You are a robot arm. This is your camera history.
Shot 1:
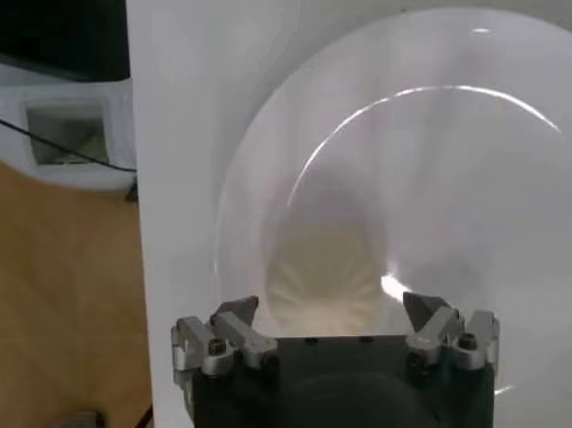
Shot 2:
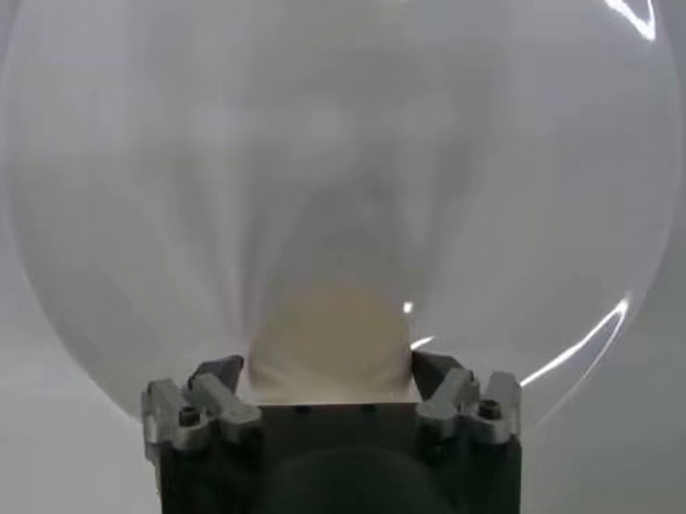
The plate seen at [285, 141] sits 0.23 m from the camera.
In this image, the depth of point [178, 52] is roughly 0.22 m.
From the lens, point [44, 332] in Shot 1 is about 1.19 m away.
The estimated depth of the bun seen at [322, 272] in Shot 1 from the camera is 0.26 m.
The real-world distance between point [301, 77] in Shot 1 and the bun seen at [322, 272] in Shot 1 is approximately 0.13 m.
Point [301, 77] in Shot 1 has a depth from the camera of 0.26 m.
